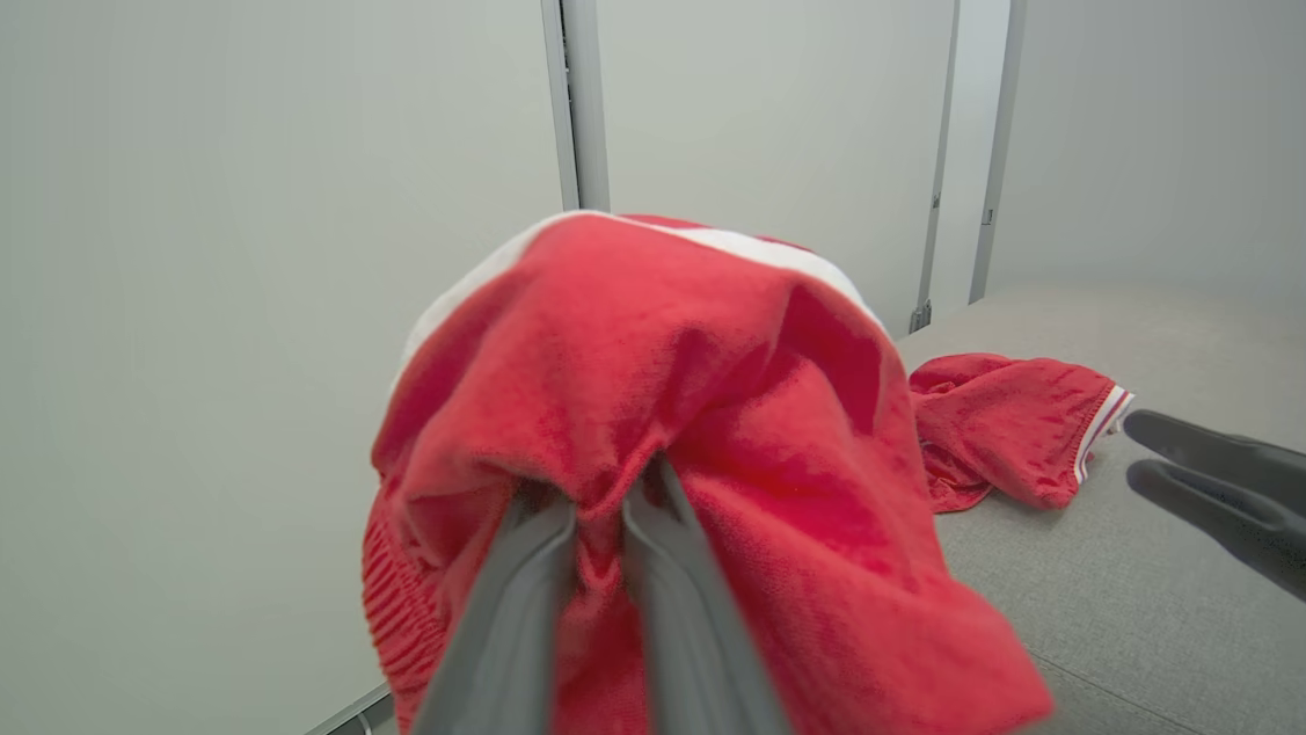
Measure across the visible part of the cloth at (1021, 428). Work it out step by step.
Physical size ~ 11.9 cm
Edge pixels: (1020, 360), (1024, 502)
Size in pixels = sqrt((1024 - 1020)**2 + (502 - 360)**2) = 142 px
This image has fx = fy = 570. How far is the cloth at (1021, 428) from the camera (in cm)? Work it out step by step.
Depth = focal length * physical size / size in pixels = 570 * 11.9 / 142 = 47.8 cm
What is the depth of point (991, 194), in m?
1.27
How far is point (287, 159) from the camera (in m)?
0.50
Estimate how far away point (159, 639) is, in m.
0.52
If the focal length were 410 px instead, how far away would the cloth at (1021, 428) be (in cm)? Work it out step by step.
Depth = focal length * physical size / size in pixels = 410 * 11.9 / 142 = 34.4 cm
